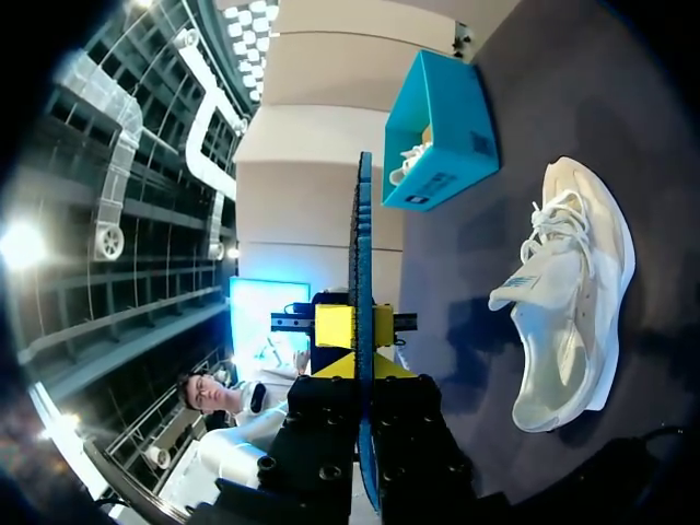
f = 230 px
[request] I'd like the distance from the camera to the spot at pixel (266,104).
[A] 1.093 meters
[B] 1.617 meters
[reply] B
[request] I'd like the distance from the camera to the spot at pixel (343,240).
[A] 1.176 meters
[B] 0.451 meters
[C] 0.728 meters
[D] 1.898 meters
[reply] D
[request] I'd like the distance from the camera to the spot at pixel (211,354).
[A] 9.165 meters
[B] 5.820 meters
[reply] B
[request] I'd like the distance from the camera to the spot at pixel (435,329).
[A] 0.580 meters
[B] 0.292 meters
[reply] A
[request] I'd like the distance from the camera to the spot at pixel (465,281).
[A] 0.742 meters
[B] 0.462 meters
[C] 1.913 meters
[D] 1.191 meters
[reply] B
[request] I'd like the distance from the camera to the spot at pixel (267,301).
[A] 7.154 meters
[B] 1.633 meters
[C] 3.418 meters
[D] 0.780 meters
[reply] B
